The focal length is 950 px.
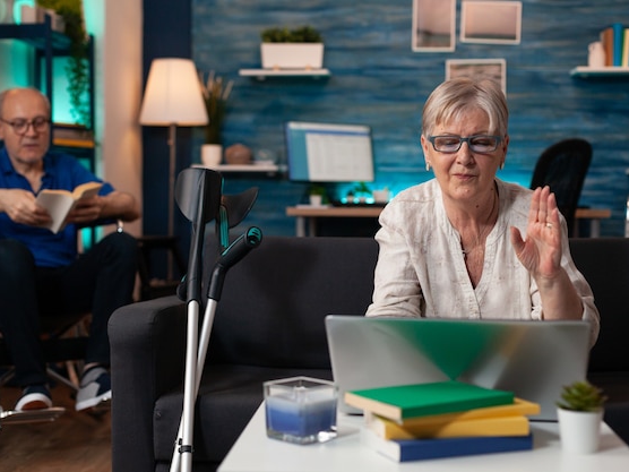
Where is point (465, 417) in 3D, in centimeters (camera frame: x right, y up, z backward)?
(21, -25, -133)

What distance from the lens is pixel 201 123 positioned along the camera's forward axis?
5.41 meters

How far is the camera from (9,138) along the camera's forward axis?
3558 millimetres

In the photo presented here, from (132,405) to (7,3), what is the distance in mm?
2758

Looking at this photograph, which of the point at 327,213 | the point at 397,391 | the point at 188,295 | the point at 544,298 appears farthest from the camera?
the point at 327,213

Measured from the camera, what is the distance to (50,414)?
9.92ft

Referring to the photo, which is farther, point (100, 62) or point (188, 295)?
point (100, 62)

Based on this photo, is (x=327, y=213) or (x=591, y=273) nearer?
(x=591, y=273)

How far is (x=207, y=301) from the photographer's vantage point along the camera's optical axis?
2.52 meters

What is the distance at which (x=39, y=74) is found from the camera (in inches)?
183

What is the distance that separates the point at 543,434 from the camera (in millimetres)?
1448

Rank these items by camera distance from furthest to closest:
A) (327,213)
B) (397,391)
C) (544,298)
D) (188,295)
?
(327,213), (188,295), (544,298), (397,391)

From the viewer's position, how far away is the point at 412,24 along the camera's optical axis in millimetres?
5531

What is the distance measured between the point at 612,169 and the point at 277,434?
4411mm

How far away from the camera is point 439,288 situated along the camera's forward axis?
205 centimetres

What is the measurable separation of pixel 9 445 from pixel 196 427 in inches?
51.9

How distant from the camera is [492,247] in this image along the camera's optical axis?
6.75ft

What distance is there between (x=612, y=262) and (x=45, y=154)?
222 centimetres

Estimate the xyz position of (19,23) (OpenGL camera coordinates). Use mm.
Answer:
(-1341, 968, -4345)

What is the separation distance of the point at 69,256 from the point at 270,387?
230 centimetres

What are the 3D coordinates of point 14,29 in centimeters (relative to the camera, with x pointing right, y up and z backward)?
(-133, 91, -423)

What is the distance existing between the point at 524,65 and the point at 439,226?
3662 millimetres
